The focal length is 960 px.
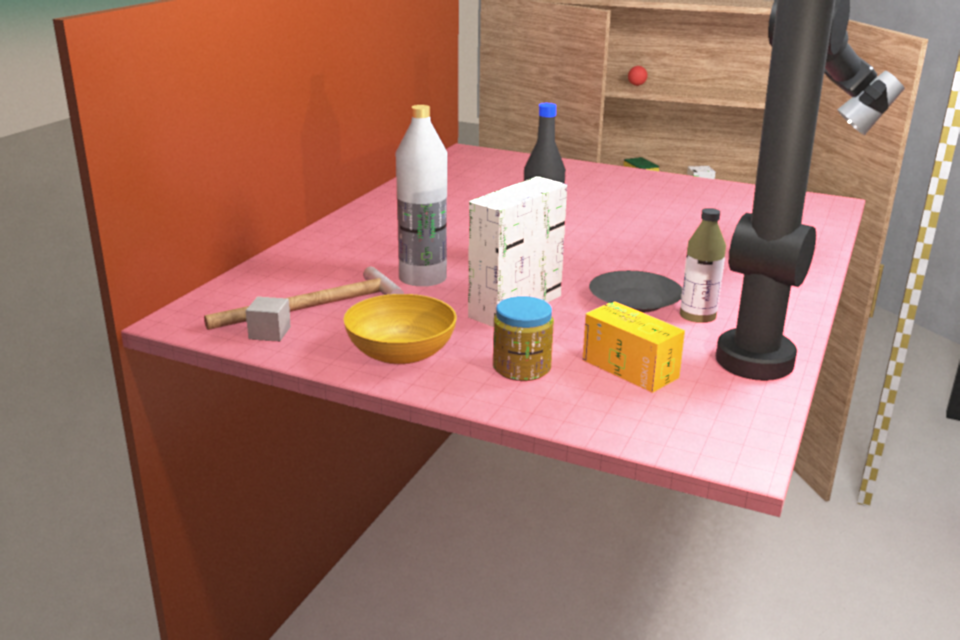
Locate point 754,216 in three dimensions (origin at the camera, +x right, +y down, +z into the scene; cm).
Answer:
(38.8, -14.6, 135.2)

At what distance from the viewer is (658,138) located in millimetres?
2888

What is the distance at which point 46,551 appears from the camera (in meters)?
2.414

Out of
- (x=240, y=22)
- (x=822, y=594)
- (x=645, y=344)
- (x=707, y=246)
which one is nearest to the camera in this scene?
(x=645, y=344)

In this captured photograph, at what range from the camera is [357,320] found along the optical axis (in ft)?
4.897

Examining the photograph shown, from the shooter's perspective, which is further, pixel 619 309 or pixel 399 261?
pixel 399 261

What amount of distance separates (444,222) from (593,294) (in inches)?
11.44

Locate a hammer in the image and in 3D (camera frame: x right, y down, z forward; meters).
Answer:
(315, 298), at (-0.277, -0.036, 1.609)

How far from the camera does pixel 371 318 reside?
1514 millimetres

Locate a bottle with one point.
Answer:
[703, 270]

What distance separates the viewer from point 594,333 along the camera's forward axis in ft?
4.688

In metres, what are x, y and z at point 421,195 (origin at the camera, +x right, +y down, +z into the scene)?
(-0.100, -0.213, 1.633)

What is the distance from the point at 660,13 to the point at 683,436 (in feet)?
5.922

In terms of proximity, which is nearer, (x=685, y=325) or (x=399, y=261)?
(x=685, y=325)

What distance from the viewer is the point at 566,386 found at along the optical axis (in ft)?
4.571

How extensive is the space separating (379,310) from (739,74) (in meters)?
1.670

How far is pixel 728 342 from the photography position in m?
1.451

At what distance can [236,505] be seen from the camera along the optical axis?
1.931m

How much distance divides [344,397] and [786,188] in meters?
0.685
